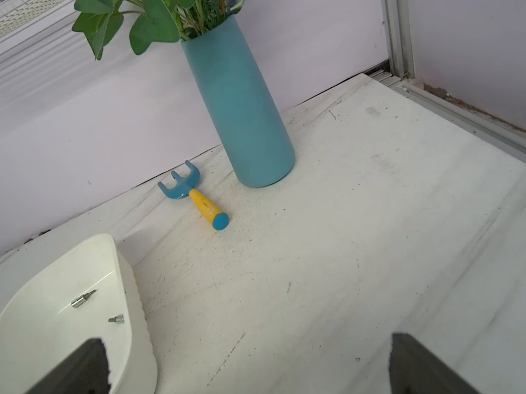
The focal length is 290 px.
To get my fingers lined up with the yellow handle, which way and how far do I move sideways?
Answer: About 42 mm to the left, I think.
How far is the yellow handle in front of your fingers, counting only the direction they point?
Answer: Approx. 281 mm.
